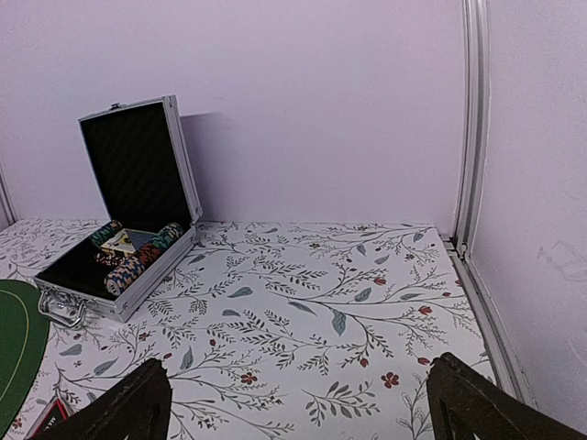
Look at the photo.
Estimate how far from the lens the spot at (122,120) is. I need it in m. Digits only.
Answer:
0.422
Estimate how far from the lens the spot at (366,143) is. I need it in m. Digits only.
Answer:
0.468
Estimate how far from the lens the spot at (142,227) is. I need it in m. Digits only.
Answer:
0.502
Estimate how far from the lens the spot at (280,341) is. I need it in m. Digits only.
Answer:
0.302
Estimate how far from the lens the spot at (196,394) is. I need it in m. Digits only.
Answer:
0.241
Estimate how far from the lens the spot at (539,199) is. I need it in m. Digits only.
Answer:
0.264
